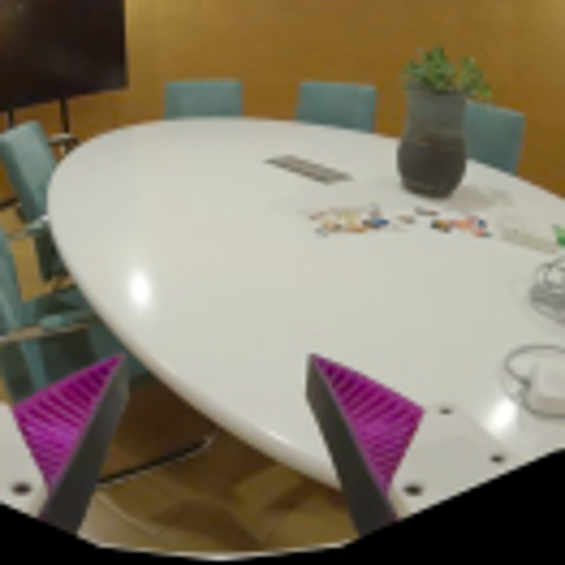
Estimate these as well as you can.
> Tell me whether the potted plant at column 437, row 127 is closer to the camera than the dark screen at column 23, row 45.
Yes.
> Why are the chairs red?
The chairs aren't red; they are teal.
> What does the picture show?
A gripper with magenta-lined fingers faces a large white table in a meeting room, with a potted plant, small colourful pieces and coiled cables on it and chairs around it.
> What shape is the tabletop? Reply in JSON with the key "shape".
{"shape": "oval"}
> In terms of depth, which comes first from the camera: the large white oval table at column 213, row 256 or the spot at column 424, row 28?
The large white oval table at column 213, row 256 is nearer.
